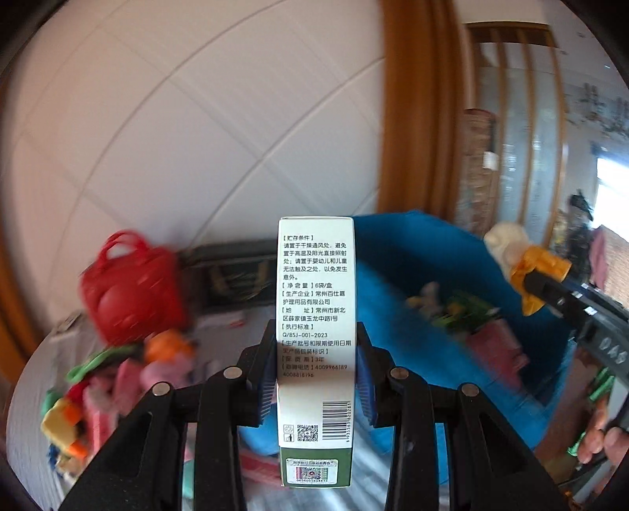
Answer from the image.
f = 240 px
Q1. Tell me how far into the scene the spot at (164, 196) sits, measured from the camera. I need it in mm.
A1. Somewhere near 592 millimetres.

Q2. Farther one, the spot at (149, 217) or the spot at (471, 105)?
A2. It would be the spot at (471, 105).

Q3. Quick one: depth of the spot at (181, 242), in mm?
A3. Close to 673 millimetres.

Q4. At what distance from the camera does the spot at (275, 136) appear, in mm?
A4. Approximately 672 millimetres.

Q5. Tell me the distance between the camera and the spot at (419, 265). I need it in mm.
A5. I'd estimate 652 millimetres.

